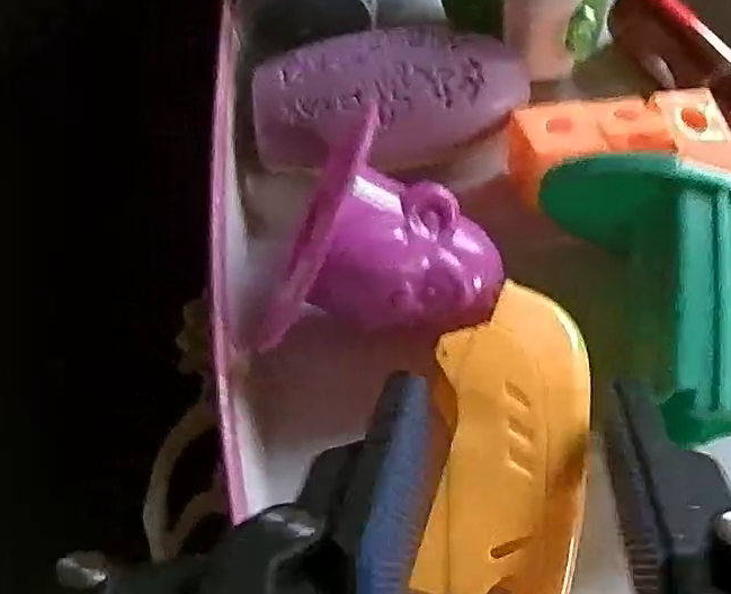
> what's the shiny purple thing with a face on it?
it looks like a plastic toy head with a moulded face and a flat rim at one end.
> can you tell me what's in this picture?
it's a close-up from a gripper reaching into a pink-rimmed container of colourful plastic bits, with its jaws on either side of a yellow-orange piece.
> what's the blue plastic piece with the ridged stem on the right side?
that piece on the right is actually green, not blue.
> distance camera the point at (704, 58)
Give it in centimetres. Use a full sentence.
The image puts the point at (704, 58) at a depth of 17.6 centimetres.
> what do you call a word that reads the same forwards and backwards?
it's called a palindrome, like 'level'.
